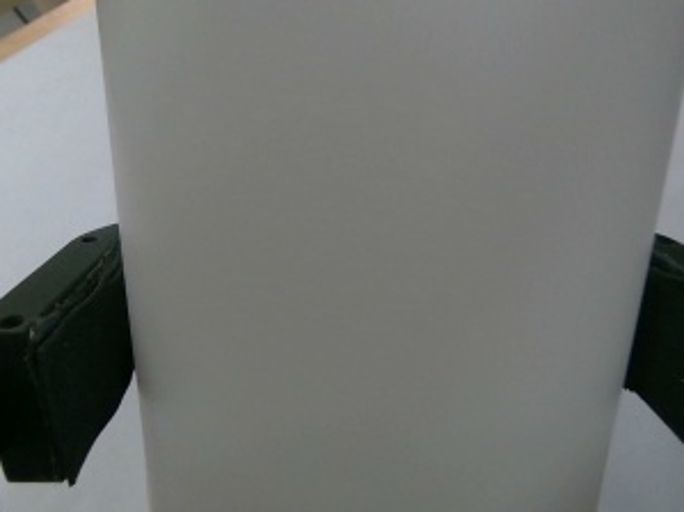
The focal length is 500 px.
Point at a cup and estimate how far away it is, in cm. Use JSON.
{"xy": [390, 238], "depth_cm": 5.8}
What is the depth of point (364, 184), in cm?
5.7
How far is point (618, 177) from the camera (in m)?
0.061
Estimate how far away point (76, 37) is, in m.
0.372
